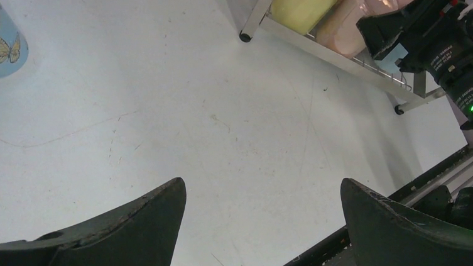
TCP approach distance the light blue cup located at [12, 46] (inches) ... 8.6
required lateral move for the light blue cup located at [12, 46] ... left
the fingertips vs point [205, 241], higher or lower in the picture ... higher
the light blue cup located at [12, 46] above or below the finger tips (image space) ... above
